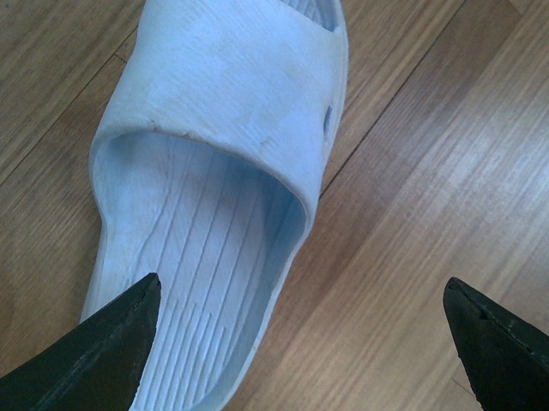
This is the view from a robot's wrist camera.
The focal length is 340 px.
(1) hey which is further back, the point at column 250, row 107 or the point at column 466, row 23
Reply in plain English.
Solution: The point at column 466, row 23 is deeper.
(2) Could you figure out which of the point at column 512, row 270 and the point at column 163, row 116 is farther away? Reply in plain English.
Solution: The point at column 512, row 270 is farther.
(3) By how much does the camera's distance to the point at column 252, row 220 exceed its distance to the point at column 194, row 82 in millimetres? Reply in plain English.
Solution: The point at column 252, row 220 is 68 millimeters farther back.
